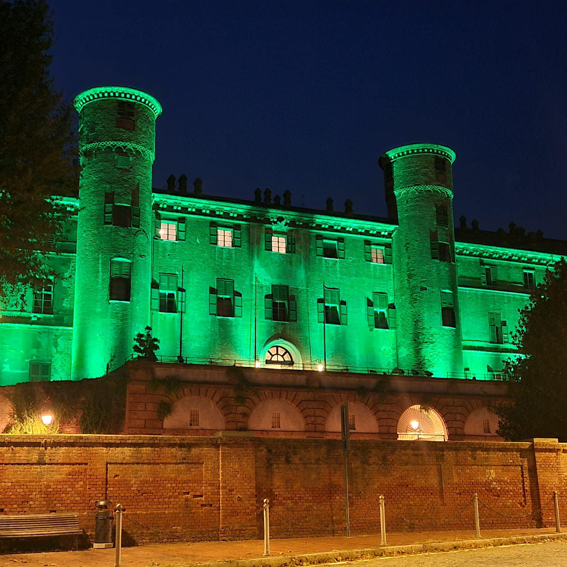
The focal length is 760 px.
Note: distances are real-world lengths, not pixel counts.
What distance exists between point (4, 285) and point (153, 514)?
10899mm

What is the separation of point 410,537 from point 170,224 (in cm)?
3086

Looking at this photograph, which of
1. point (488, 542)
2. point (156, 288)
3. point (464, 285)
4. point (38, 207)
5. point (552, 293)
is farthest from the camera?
point (464, 285)

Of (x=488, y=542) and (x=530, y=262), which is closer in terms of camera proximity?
(x=488, y=542)

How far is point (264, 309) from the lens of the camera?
48.3 m

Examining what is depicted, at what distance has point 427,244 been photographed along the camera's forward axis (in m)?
51.2

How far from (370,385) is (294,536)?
71.4 feet

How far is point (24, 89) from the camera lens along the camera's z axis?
70.9 ft

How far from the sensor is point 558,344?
30672mm

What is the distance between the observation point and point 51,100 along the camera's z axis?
75.0ft

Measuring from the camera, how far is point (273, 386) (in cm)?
3859

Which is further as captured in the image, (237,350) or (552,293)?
(237,350)

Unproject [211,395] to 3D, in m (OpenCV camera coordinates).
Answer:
(-3.50, 5.41, 36.97)

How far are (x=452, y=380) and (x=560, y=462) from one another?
19.0 m

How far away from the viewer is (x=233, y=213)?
48969 mm

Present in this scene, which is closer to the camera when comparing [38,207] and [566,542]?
[566,542]

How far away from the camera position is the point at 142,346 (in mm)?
39938

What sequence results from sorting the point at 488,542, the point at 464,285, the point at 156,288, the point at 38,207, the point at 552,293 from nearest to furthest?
1. the point at 488,542
2. the point at 38,207
3. the point at 552,293
4. the point at 156,288
5. the point at 464,285

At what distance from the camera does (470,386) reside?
4328cm

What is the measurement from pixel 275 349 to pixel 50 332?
45.8 ft

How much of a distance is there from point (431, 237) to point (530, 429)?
22126mm

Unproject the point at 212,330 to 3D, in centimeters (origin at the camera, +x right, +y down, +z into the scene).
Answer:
(-430, 286, 4634)

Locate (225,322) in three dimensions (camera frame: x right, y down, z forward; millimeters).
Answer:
(-3589, 2389, 46906)
